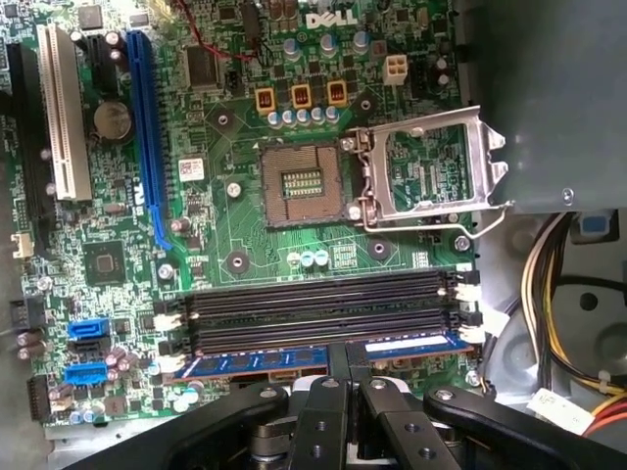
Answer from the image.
The point at (378, 47) — depth? Tell me briefly.
It's roughly 19.7 cm from the lens.

What's the camera depth reading for the point at (100, 305)? Tell me briefly.
The point at (100, 305) sits about 20.8 cm away.

How far back from the lens is the point at (458, 375)? Tell me briefly.
Roughly 20.6 cm from the viewpoint.

How far from the camera would you say the point at (23, 147) is? Tell me briefly.
Depth: 19.4 cm.

Could you estimate how far the point at (431, 224) is from the camera? Tell me briefly.
20.0 cm from the camera.

At what distance from the camera does the point at (203, 46) appear? Tell me briefly.
Roughly 19.9 cm from the viewpoint.

